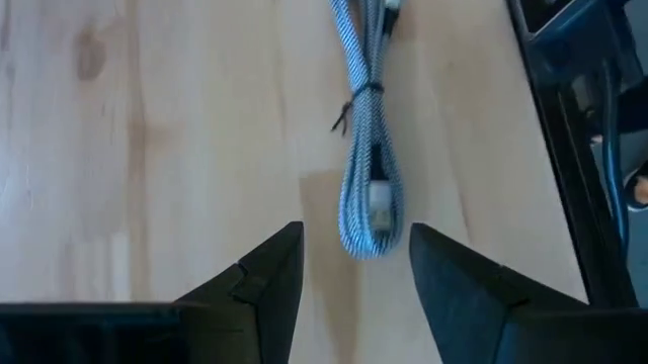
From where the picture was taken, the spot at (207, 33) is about 20.6 centimetres away.
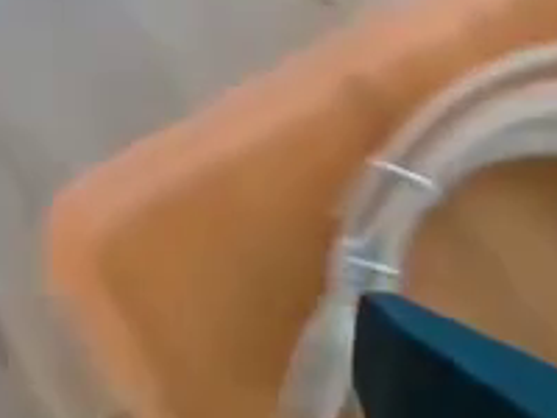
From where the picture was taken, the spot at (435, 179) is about 28.7 centimetres away.
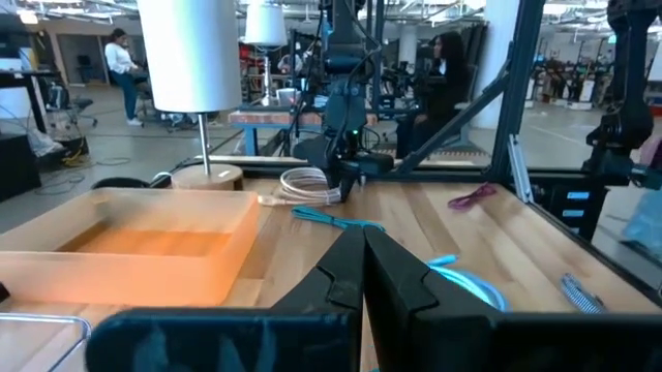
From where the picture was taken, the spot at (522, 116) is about 72.6 centimetres away.
